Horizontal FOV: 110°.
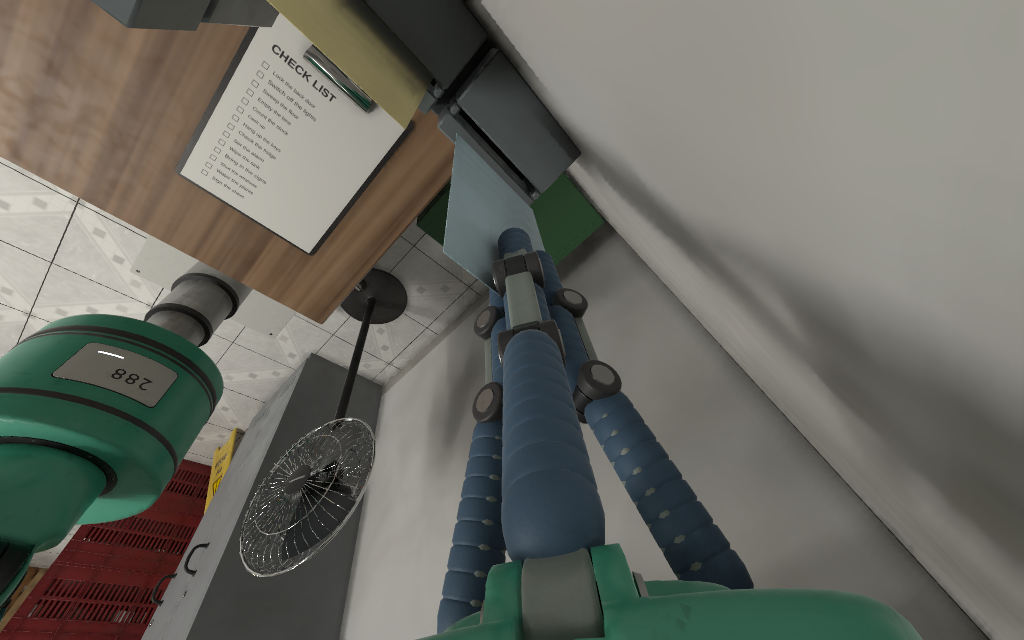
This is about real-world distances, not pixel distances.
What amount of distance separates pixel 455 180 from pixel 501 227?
34mm

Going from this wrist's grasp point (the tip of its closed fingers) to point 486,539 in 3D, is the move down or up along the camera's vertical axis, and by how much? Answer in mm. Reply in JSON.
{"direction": "down", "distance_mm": 84}

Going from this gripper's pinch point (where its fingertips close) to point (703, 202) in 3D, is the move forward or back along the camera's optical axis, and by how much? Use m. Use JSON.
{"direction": "back", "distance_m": 0.062}

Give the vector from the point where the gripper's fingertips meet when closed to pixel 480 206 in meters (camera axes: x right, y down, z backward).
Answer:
(-0.021, -0.036, -0.019)

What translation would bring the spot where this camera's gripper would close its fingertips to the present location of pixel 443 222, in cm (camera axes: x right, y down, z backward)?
(-20.3, -26.0, -87.9)

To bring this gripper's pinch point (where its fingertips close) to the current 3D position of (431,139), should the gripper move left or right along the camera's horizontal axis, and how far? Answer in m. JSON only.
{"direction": "left", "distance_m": 0.139}

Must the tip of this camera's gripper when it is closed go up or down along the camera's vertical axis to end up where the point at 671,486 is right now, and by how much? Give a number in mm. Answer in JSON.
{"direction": "down", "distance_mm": 68}

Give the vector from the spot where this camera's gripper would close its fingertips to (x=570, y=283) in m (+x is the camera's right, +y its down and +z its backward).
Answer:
(0.220, -0.116, -1.212)

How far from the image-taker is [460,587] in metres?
0.092

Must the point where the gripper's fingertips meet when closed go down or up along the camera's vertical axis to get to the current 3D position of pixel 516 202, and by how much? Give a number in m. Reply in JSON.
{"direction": "up", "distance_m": 0.061}

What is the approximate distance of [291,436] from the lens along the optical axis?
157.1cm

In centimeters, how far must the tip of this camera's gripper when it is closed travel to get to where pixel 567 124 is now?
14.8

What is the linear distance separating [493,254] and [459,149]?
10.4 centimetres

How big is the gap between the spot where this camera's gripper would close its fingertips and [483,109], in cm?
17.2

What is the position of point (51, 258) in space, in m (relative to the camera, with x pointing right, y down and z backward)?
(-1.865, -0.249, -1.465)

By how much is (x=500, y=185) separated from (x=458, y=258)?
0.464 ft

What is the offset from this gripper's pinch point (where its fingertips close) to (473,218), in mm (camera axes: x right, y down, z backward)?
(-23, -25, 0)

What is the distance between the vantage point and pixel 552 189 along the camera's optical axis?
1042 mm

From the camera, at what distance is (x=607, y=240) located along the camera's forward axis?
1364 mm

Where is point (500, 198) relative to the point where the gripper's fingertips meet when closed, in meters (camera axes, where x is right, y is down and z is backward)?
(-0.012, -0.055, -0.061)
